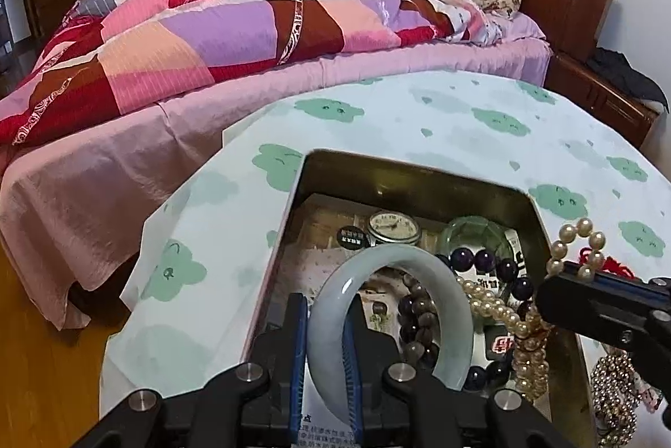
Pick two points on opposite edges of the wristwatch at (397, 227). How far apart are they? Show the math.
True size ≈ 3.2 cm
Edge pixels: (367, 227), (420, 227)
Size in pixels = 420 - 367 = 53 px
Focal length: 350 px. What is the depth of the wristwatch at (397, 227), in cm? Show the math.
Distance = focal length * true size / size in pixels = 350 * 3.2 / 53 = 21.1 cm
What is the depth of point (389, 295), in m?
0.19
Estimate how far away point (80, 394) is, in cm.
63.4
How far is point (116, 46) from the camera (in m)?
0.60
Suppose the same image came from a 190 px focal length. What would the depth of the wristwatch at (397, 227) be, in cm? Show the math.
Distance = focal length * true size / size in pixels = 190 * 3.2 / 53 = 11.5 cm
